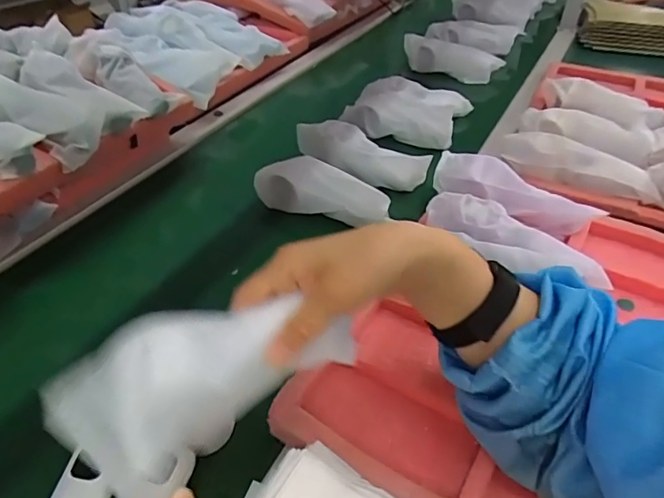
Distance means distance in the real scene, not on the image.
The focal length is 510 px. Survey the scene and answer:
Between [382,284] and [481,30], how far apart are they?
931mm

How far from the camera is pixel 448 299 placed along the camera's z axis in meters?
0.339

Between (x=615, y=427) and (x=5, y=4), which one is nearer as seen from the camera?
(x=615, y=427)

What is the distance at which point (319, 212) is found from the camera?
2.113 ft

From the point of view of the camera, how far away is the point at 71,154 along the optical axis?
23.13 inches

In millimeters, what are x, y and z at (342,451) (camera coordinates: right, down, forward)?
(8, 154, 385)

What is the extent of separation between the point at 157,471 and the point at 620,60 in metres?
1.184

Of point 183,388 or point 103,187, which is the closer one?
point 183,388

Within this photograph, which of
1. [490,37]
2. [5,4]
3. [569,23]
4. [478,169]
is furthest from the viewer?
[5,4]

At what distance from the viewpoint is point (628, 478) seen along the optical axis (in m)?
0.273

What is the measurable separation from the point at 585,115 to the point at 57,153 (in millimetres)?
711

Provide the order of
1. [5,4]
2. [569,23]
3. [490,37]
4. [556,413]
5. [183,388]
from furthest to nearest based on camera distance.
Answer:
[5,4] → [569,23] → [490,37] → [556,413] → [183,388]

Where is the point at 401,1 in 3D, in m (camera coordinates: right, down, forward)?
(0.182, -0.648, 1.323)

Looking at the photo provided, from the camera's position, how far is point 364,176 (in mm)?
711

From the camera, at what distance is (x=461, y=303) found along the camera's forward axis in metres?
0.341

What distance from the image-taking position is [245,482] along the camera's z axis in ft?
1.431

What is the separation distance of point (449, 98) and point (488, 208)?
0.376 metres

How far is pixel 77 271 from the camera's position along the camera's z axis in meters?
0.697

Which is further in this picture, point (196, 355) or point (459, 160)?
point (459, 160)

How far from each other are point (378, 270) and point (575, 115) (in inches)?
22.87

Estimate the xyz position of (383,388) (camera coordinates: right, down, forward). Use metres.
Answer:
(0.045, 0.122, 0.442)

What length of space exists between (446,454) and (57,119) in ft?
1.806

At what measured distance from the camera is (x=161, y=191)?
2.631 feet
